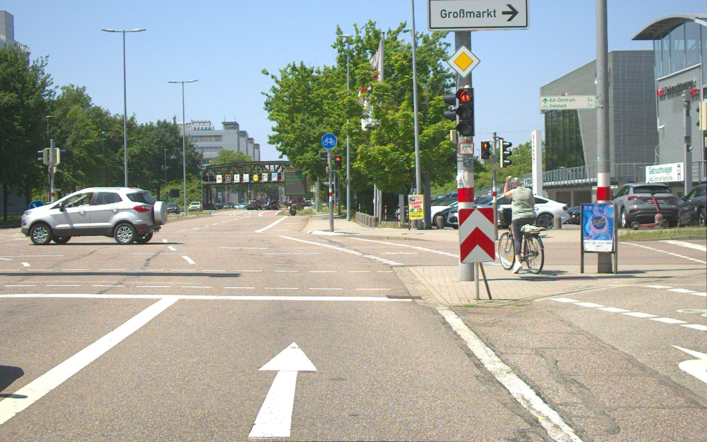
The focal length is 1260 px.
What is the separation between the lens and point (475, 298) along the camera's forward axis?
17803 mm

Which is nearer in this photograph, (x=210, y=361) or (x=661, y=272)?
(x=210, y=361)

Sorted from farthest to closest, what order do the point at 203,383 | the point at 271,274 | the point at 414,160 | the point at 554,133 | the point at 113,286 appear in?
1. the point at 554,133
2. the point at 414,160
3. the point at 271,274
4. the point at 113,286
5. the point at 203,383

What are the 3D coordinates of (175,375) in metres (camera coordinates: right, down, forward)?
(-1.48, 1.32, 10.62)

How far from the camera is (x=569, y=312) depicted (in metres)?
16.4

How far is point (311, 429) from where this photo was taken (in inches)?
329

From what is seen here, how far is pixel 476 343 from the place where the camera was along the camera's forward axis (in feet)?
42.7

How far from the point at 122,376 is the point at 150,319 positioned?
14.9ft

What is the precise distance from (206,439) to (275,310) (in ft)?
27.5

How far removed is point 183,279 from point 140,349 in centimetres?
927

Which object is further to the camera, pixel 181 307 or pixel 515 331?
pixel 181 307

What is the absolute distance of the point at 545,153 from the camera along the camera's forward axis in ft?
187

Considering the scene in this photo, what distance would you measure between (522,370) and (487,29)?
35.4 feet

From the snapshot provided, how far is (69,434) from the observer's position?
8034mm

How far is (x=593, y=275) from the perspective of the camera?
882 inches

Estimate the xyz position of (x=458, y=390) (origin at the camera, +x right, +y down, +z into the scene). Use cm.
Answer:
(85, 137, 999)

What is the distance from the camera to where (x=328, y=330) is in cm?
1409

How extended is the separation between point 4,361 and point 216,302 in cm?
612

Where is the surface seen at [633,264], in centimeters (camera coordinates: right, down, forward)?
(570, 96, 2549)

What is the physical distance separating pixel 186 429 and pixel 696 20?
69.0 m

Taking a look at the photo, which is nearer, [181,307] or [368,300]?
[181,307]

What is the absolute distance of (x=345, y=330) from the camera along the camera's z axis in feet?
46.0

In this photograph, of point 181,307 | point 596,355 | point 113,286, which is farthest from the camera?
point 113,286
